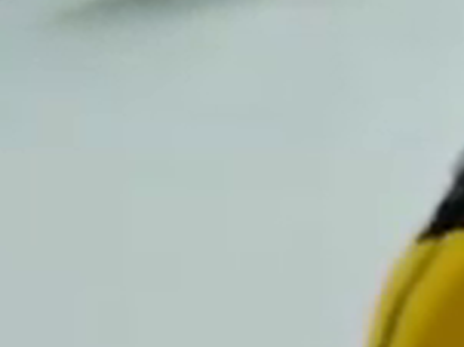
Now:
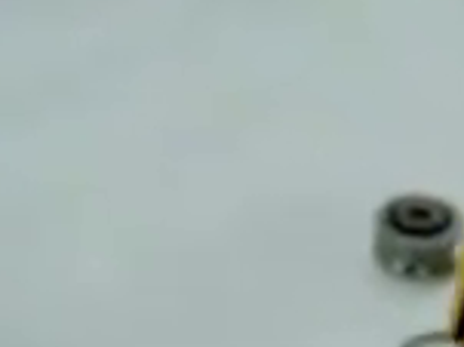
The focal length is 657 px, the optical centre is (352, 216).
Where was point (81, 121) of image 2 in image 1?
out of view
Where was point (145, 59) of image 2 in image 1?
out of view
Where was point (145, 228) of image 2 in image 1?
out of view
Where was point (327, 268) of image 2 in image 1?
out of view
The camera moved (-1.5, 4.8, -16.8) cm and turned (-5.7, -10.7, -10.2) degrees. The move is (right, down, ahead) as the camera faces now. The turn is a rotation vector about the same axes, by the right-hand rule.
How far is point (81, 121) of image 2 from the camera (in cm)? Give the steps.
Same point in image 1: out of view, so can't triangulate
Estimated depth ≈ 43.6 cm
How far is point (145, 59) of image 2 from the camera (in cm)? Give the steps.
Same point in image 1: out of view, so can't triangulate
Estimated depth ≈ 52.6 cm
